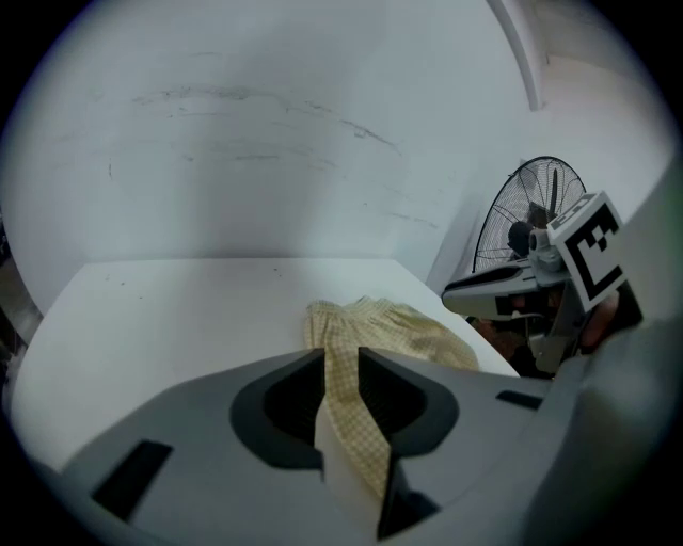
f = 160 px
> The spot at (338,178) or the spot at (278,330), farther from camera?
The spot at (338,178)
> Depth-wise, which is further back, the spot at (441,143) or the spot at (241,323)?
The spot at (441,143)
> am i right that the spot at (371,135) is further from camera than the spot at (366,209)
(yes/no)
No
> Say the depth of the spot at (431,220). Report lengths in cm.
Approximately 49.9 cm
